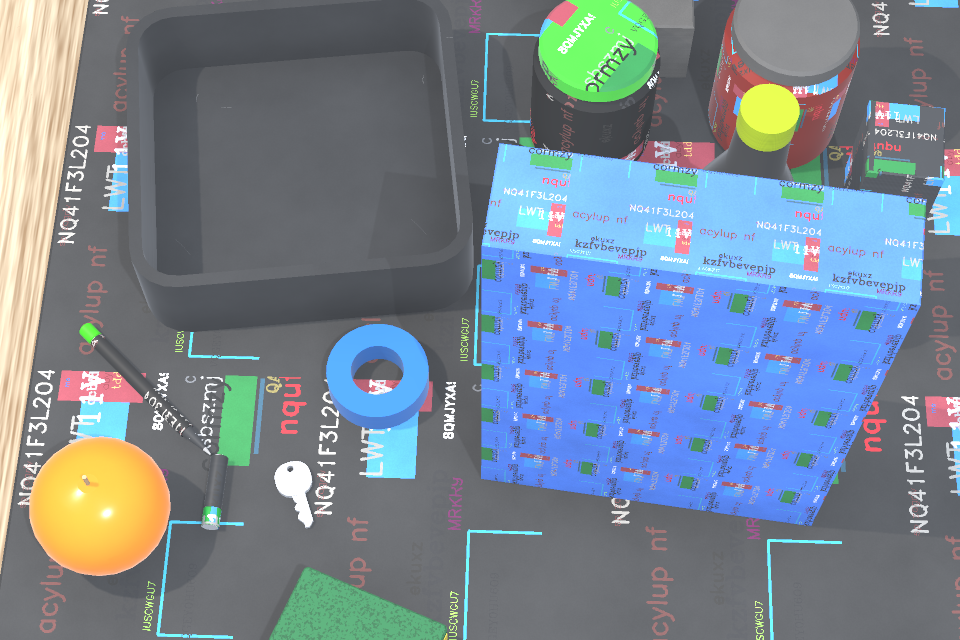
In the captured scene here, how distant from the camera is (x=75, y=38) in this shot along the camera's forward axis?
2.066m

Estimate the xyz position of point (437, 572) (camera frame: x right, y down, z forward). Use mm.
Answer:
(-25, 147, 1050)

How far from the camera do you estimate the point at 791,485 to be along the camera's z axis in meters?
1.009

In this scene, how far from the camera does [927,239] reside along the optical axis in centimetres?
114.5

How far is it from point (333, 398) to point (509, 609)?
165 mm

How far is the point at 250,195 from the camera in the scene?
1.155 metres

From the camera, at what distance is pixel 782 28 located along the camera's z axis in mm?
1080

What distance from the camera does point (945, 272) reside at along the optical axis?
1.135 meters

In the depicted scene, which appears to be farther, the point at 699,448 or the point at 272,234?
the point at 272,234

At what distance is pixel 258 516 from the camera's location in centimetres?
106.4

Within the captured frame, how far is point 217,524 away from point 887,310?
434mm

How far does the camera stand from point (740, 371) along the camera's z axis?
34.88 inches

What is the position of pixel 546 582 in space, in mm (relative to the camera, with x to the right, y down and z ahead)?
(38, 152, 1047)

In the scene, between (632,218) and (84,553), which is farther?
(84,553)

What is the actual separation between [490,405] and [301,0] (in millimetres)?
329

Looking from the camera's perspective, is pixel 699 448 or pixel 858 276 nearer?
pixel 858 276

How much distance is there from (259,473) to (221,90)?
0.270m
